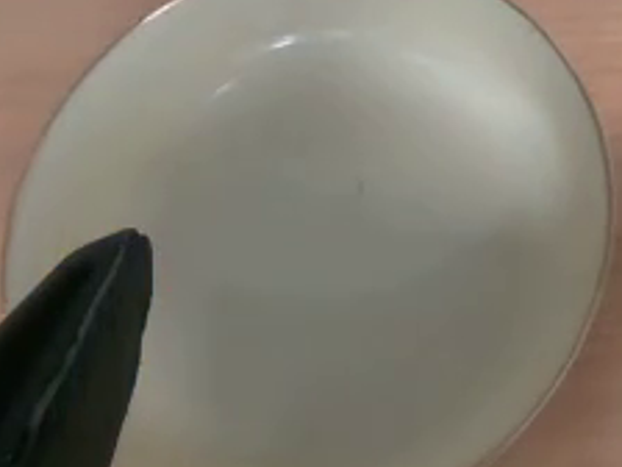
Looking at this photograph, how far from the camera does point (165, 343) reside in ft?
0.754

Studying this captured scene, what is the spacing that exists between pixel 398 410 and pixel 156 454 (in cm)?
5.7

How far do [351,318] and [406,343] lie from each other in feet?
0.052

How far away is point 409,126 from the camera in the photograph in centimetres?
22.8

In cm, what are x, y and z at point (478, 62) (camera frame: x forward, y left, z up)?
(21.9, -4.1, 4.2)

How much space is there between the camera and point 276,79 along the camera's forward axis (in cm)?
24.2

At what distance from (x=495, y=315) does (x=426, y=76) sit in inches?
2.57

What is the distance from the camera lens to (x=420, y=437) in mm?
193

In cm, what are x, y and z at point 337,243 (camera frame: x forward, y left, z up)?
(22.5, -0.7, -0.3)

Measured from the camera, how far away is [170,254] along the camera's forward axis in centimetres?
23.7

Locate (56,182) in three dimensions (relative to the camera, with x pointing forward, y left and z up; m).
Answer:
(0.234, 0.061, 0.012)

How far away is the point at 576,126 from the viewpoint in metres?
0.199

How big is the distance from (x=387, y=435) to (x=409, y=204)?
0.188ft

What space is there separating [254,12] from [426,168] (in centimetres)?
6.1

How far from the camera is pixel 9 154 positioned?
273 mm

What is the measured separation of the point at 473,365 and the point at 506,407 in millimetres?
16

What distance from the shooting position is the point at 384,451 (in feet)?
0.642

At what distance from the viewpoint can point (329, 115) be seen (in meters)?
0.235
